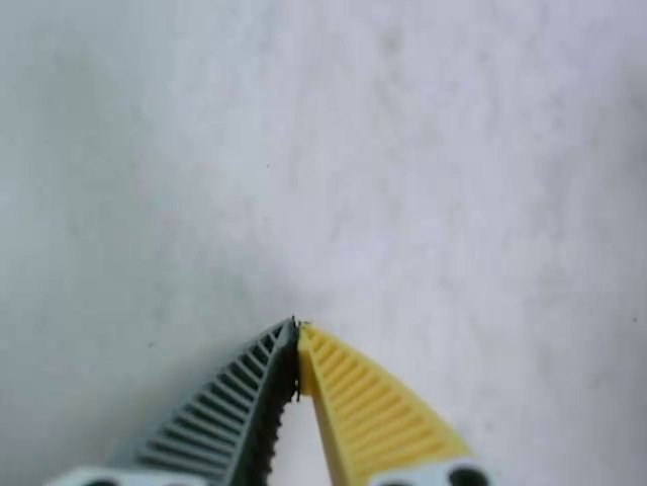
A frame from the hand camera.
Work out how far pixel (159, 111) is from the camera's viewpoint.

approximately 0.163 meters

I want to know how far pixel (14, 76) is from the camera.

approximately 0.166 meters

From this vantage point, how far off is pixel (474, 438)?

approximately 0.139 meters

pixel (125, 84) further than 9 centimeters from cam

yep

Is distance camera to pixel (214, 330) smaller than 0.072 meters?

nope

